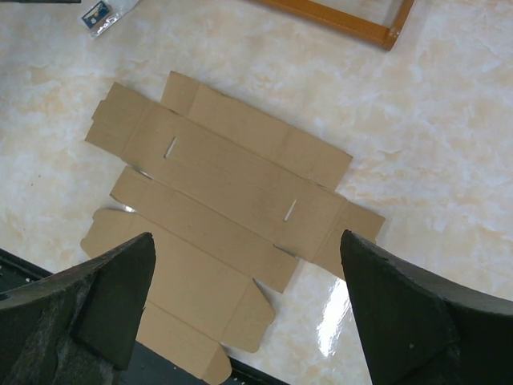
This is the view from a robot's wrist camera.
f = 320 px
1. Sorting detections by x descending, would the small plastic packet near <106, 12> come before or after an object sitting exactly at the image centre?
after
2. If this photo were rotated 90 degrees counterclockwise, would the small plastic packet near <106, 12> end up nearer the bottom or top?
bottom
